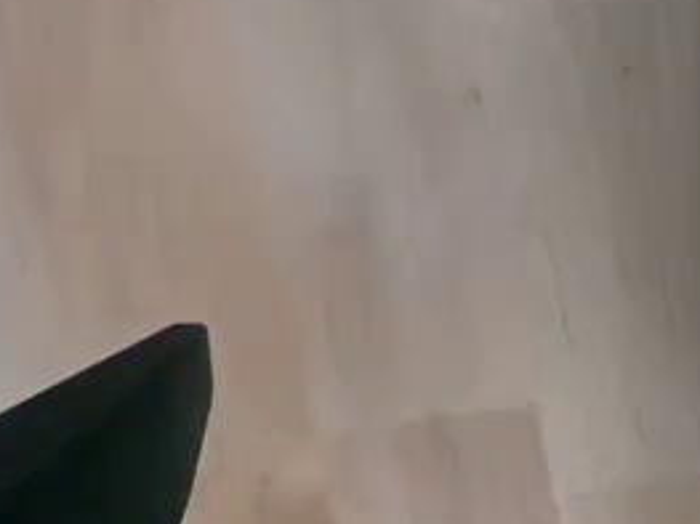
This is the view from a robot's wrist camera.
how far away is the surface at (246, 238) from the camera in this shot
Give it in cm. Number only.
17.3
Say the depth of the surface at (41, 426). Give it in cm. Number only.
7.9
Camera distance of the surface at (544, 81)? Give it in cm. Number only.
15.8
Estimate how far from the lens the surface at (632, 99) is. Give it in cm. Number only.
15.6
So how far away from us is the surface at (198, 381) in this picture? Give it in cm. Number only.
10.6
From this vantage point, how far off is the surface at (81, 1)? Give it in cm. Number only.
17.1
